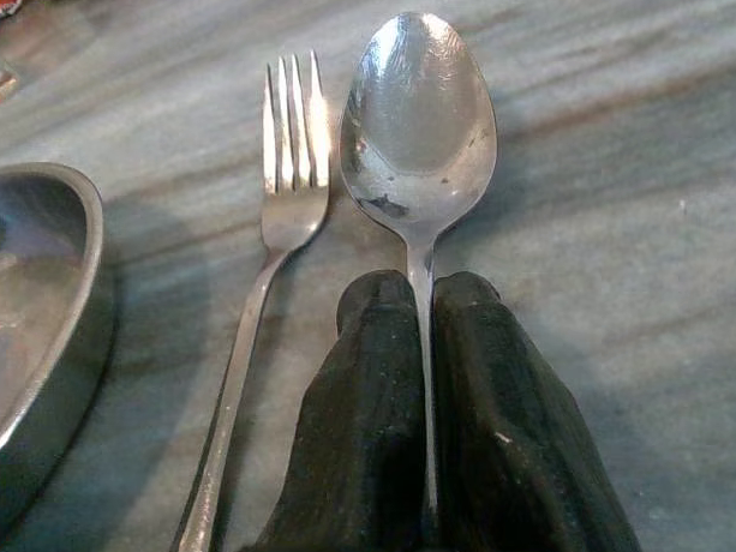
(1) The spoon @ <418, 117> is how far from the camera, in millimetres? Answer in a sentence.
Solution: From where the picture was taken, the spoon @ <418, 117> is about 124 mm away.
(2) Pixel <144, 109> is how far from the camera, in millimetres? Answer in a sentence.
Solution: From where the picture was taken, pixel <144, 109> is about 228 mm away.
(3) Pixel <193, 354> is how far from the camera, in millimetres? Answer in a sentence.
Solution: From where the picture was taken, pixel <193, 354> is about 126 mm away.
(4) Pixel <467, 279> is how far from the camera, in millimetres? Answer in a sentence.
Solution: From where the picture was taken, pixel <467, 279> is about 104 mm away.
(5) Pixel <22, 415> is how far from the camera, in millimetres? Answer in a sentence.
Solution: From where the picture was taken, pixel <22, 415> is about 96 mm away.
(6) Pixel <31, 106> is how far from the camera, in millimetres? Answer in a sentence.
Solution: From where the picture was taken, pixel <31, 106> is about 281 mm away.
